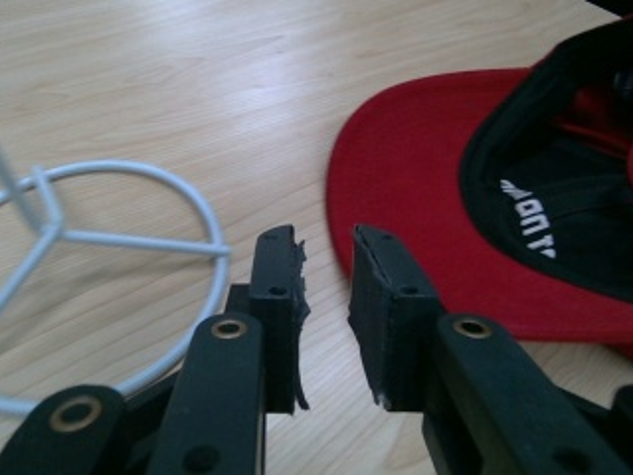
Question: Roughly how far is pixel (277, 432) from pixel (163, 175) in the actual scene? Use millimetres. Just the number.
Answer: 146

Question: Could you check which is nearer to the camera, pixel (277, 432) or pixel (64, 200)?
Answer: pixel (277, 432)

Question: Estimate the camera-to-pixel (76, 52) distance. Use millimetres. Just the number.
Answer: 301

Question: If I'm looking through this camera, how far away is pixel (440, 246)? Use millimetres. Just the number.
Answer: 219

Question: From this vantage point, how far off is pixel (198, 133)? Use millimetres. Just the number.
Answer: 262

